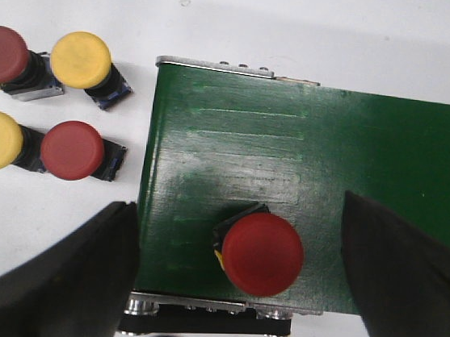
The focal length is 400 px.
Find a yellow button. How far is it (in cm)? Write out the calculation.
Position in the image: (81, 55)
Edge pixels: (59, 39), (101, 81)
Size in the image = √((101 − 59)² + (81 − 39)²) = 59 px
True size ≈ 3.8 cm
Depth = focal length × true size ÷ size in the image = 400 × 3.8 ÷ 59 = 25.8 cm
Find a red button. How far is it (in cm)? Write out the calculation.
Position in the image: (262, 247)
Edge pixels: (233, 225), (291, 283)
Size in the image = √((291 − 233)² + (283 − 225)²) = 82 px
True size ≈ 3.8 cm
Depth = focal length × true size ÷ size in the image = 400 × 3.8 ÷ 82 = 18.5 cm
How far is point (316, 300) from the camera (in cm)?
26.2
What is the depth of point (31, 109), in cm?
32.7
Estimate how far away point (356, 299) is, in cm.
11.1
